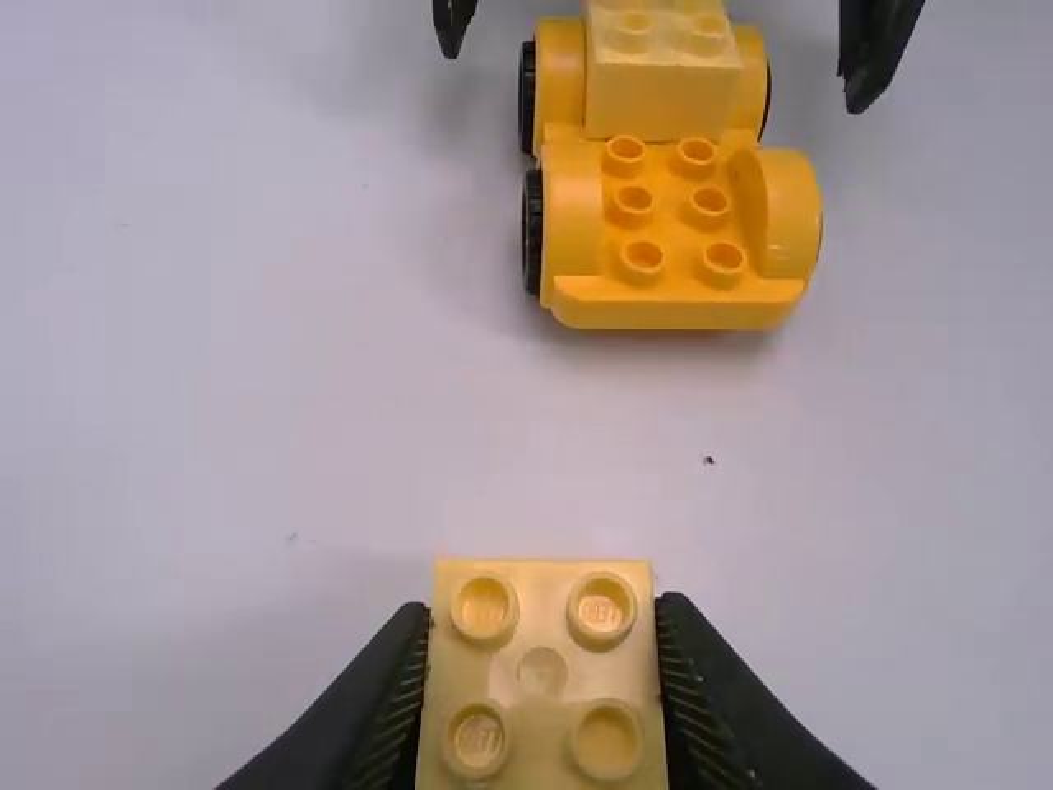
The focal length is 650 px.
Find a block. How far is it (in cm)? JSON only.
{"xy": [543, 698], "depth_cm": 8.3}
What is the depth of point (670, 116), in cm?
14.1
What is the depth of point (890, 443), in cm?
13.3
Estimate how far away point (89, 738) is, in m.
0.10
